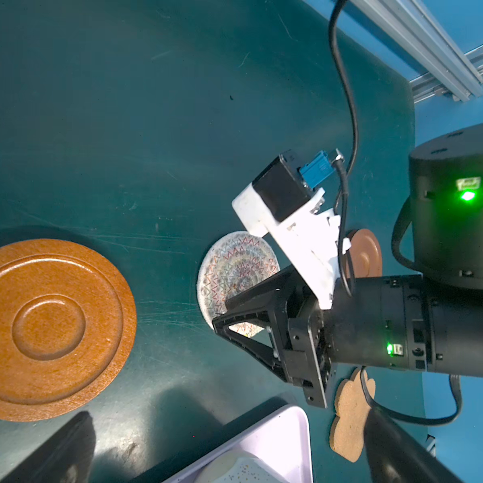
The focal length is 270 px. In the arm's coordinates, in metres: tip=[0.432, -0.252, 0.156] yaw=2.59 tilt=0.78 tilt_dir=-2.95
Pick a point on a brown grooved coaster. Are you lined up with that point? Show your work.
Brown grooved coaster: at (34, 331)
Spot straight below the gripper: (120, 347)
Offset right in the image ≈ -0.052 m
Offset up in the image ≈ 0.017 m
Image right, in the arm's axes = (cos(yaw), sin(yaw)) = (cos(2.59), sin(2.59)) = (-0.852, 0.524)
Image up, in the arm's axes = (-sin(yaw), cos(yaw)) = (-0.524, -0.852)
Move = offset right × image right + offset up × image up = -0.052 × (-0.852, 0.524) + 0.017 × (-0.524, -0.852) = (0.035, -0.042) m
Goal = tip + move = (0.432, -0.252) + (0.035, -0.042) = (0.467, -0.294) m
Distance to move = √(0.035² + (-0.042)²) = 0.055 m
Lined up (within 0.02 m)? 0.055 ≥ 0.02, so no
